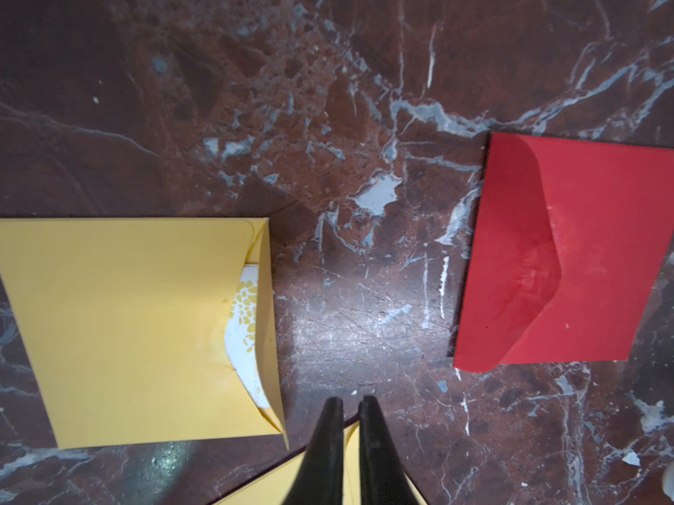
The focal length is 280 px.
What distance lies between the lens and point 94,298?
0.131m

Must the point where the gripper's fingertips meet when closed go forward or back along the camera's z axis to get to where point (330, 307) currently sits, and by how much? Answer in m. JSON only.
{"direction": "forward", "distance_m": 0.044}

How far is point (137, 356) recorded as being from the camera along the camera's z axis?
14.0cm

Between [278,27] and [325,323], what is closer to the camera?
[278,27]

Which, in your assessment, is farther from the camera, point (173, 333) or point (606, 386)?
point (606, 386)

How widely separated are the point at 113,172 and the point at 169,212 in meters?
0.024

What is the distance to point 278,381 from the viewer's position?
0.488 ft

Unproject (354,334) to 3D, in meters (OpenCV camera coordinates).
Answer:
(0.009, 0.039, 0.144)

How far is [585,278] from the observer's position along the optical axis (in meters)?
0.140

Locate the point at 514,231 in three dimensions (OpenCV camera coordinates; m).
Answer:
(0.077, -0.008, 0.119)

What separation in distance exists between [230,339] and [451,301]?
110mm

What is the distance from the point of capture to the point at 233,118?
4.52 inches

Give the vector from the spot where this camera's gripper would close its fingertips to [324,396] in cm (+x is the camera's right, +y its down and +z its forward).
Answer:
(-1.2, 2.2, 5.8)

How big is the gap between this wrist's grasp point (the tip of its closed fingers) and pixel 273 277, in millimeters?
65

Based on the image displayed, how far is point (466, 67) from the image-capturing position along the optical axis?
0.373 feet

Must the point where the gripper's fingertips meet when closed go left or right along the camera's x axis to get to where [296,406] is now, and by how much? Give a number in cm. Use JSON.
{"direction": "left", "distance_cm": 2.7}

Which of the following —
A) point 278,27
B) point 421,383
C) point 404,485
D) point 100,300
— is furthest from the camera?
point 421,383

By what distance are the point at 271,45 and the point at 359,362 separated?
139 mm

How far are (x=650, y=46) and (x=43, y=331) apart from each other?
0.957ft

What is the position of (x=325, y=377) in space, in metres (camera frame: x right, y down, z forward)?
(-0.006, 0.062, 0.150)

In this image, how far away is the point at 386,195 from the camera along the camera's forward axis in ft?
0.414

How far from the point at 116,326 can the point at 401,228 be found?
0.137 m

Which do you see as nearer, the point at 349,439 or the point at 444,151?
the point at 444,151

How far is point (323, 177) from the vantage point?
0.123m

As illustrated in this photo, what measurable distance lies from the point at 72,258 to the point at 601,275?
251mm

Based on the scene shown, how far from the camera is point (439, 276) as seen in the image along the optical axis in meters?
0.138

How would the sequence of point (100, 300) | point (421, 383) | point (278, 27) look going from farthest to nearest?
point (421, 383)
point (100, 300)
point (278, 27)
